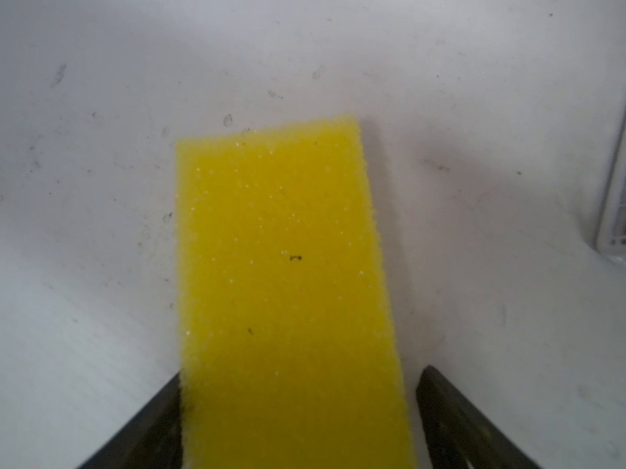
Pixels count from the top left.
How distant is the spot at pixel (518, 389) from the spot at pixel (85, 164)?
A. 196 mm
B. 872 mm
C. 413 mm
A
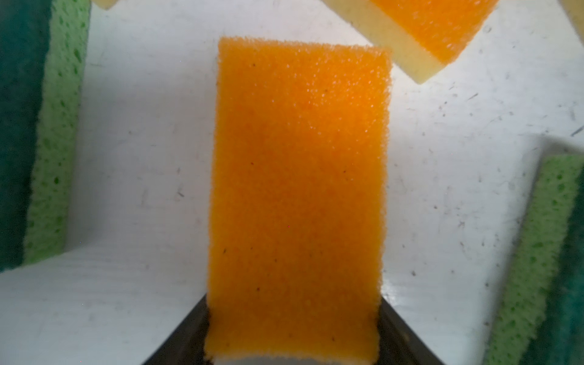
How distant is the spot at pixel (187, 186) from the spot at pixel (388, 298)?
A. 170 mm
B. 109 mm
B
